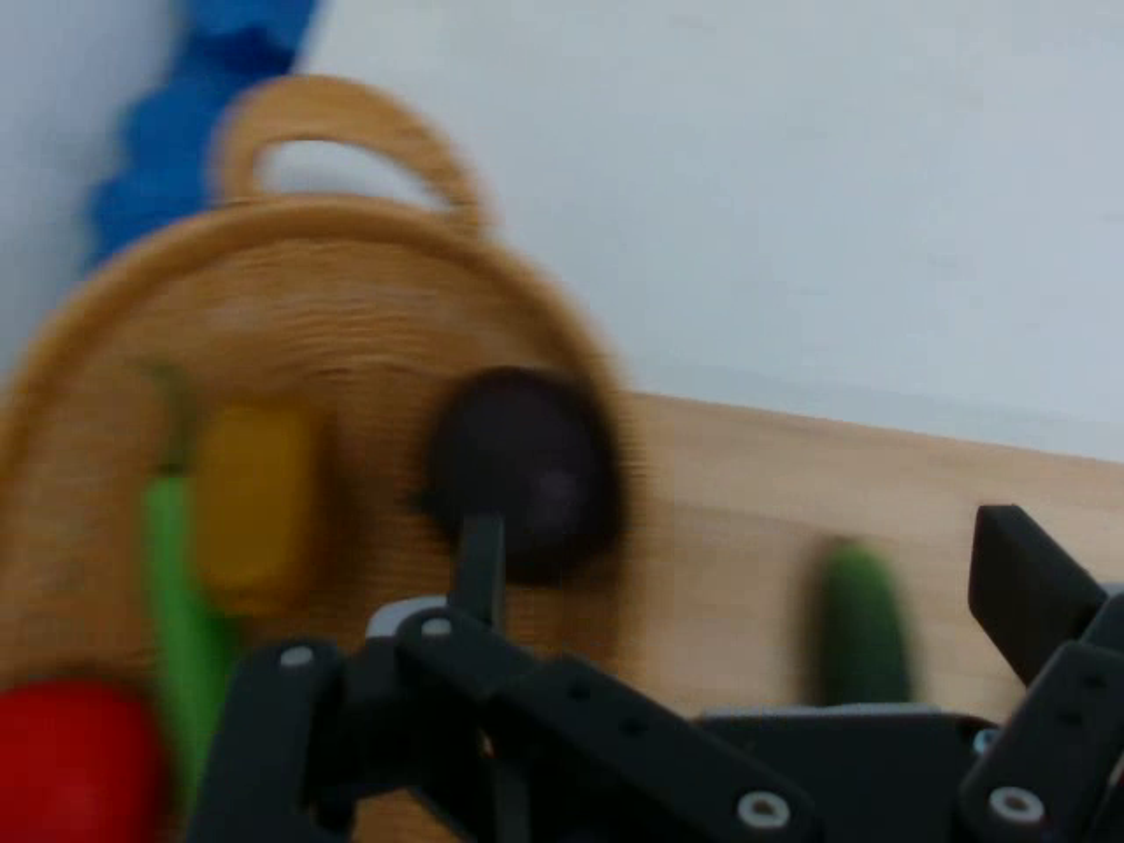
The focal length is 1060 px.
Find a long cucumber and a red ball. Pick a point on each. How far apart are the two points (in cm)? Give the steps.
Long cucumber: pixel (864, 622), depth ≈ 38.5 cm
Red ball: pixel (62, 773), depth ≈ 39.7 cm
Gap across the image ≈ 30.0 cm
Depth gap = 39.7 - 38.5 = 1.2 cm
Distance = sqrt(gap across the image^2 + depth gap^2) = sqrt(30.0^2 + 1.2^2) = 30.0 cm
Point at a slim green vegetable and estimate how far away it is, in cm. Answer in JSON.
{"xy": [178, 599], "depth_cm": 42.4}
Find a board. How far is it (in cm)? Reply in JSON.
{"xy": [738, 510], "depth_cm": 43.7}
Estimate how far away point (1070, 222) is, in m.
0.46
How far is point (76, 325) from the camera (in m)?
0.42
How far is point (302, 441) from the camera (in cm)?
41.8
